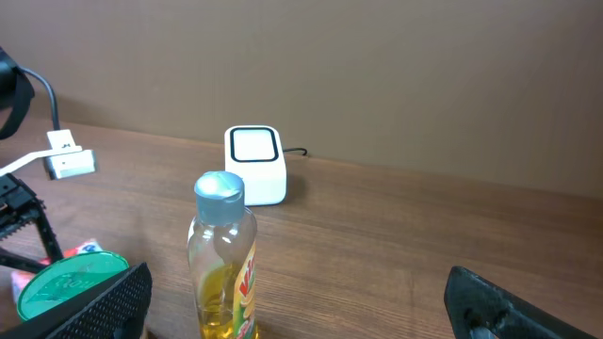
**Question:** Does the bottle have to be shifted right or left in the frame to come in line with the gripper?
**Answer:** right

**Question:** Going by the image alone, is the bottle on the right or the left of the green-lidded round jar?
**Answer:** right

